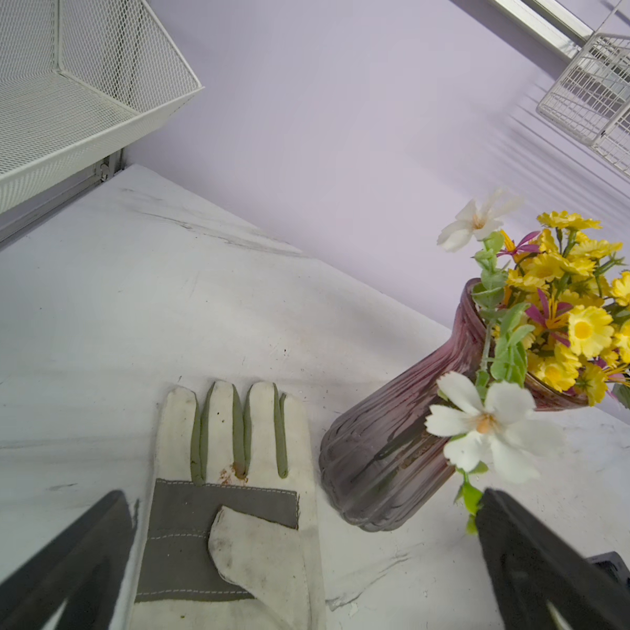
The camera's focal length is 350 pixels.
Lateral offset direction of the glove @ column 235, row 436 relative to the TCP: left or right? left
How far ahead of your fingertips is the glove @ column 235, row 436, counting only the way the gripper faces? 0.180 meters
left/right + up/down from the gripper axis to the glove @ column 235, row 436 left 0.069 meters; down 0.156 meters
